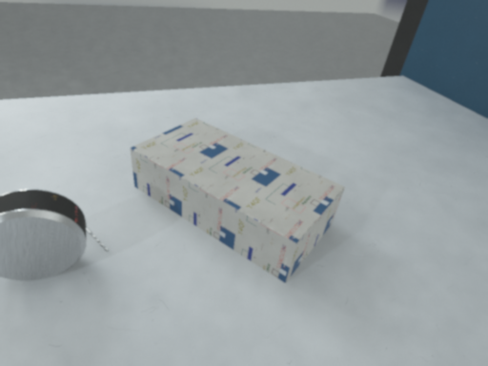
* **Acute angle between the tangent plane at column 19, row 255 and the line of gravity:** 0°
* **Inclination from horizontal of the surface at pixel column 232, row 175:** 0°
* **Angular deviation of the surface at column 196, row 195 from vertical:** 0°
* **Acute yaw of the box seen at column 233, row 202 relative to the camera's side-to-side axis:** 36°
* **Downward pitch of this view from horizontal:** 37°
